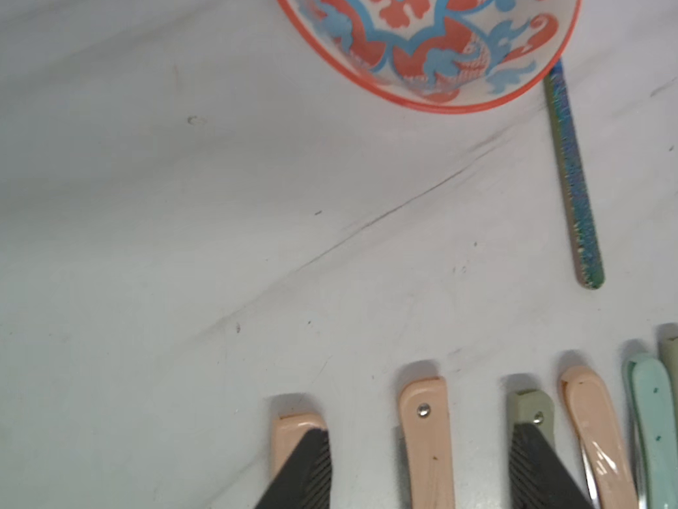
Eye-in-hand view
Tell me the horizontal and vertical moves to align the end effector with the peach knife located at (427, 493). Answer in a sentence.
Move the gripper 9 millimeters to the right and 94 millimeters down.
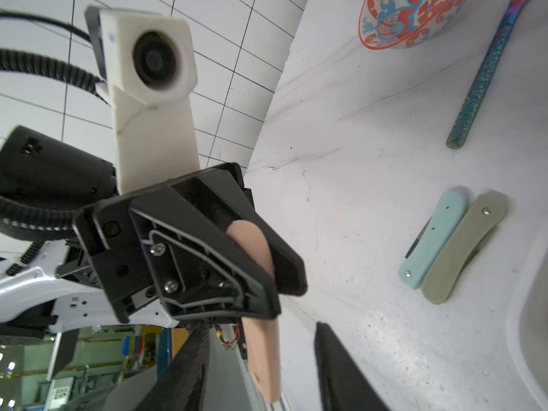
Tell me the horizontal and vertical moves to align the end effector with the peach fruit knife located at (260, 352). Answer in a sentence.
Move the gripper 1 millimeter to the left and 16 millimeters down.
